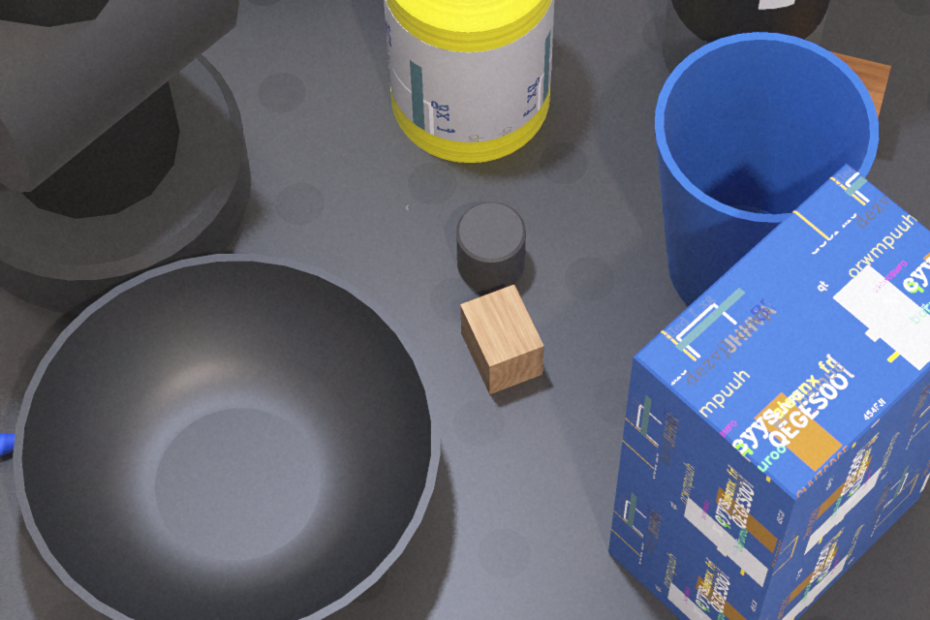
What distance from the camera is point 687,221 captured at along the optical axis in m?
0.764

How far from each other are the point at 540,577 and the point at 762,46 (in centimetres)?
19.7

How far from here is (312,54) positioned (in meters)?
0.883

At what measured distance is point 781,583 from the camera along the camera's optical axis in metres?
0.702

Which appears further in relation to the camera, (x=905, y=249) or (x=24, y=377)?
(x=24, y=377)

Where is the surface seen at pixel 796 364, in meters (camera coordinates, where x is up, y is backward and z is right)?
(-0.016, -0.647, 0.095)

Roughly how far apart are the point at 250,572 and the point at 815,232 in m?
0.238

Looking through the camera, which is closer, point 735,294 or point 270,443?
point 735,294

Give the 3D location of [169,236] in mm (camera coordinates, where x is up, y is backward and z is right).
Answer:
(26, -806, -105)

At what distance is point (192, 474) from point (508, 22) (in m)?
0.193

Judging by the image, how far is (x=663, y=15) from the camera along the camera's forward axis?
0.890 m

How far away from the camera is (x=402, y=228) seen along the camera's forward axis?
847 mm

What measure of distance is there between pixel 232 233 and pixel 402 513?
13.7 cm

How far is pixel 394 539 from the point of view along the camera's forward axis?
29.77 inches

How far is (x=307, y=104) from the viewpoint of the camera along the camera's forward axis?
873 mm

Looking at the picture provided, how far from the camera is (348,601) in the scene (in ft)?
2.416

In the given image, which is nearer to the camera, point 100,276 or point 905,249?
point 905,249
